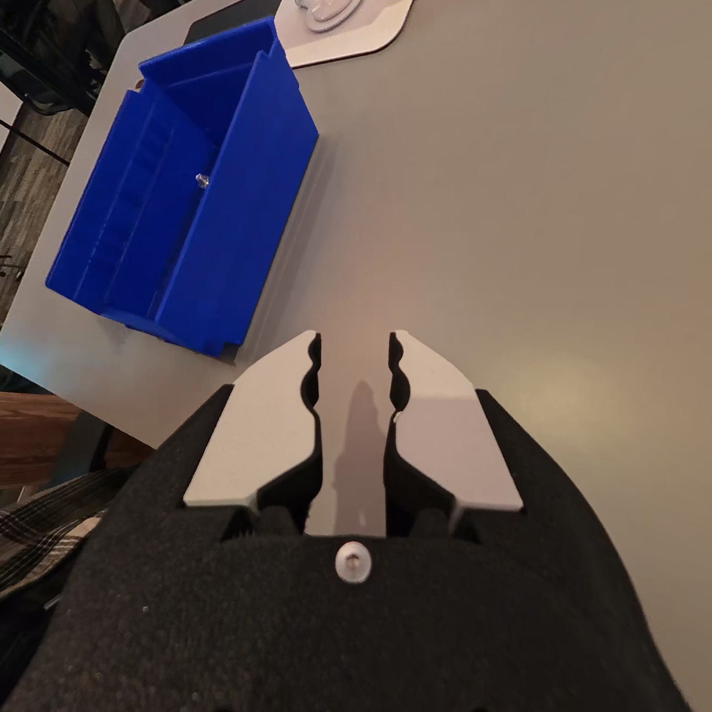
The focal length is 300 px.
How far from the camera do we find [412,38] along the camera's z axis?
322 millimetres

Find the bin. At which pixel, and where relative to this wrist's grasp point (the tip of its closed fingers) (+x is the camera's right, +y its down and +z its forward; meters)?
[239, 239], offset (-0.110, -0.101, 0.137)

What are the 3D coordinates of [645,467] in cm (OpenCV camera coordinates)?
(17.0, 6.5, 17.6)

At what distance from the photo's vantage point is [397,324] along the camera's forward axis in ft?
0.849

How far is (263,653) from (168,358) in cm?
40.0

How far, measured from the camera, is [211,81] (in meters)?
0.334

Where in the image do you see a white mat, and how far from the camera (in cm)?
(346, 46), 35.7 cm

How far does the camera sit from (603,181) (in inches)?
8.56

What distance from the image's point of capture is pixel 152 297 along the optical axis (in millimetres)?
407

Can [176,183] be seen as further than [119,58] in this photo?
No

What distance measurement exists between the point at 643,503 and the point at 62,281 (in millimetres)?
546

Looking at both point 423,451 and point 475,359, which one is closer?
point 423,451

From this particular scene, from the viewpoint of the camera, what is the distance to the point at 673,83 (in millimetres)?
212

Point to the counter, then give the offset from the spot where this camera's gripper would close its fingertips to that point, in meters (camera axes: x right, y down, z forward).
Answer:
[501,231], offset (0.117, -0.091, 0.096)

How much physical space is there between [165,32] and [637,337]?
919mm

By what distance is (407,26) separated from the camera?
32.9 cm

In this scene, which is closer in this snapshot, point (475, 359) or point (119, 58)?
point (475, 359)

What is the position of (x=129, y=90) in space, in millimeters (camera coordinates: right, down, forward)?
(-261, -306, 344)

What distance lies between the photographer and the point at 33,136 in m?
3.195

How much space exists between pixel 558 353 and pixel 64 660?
0.248 metres
